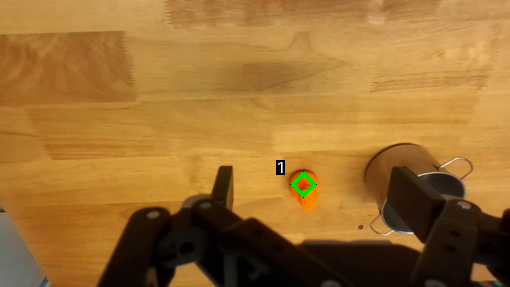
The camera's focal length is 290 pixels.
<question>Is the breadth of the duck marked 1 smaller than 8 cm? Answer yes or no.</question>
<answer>Yes</answer>
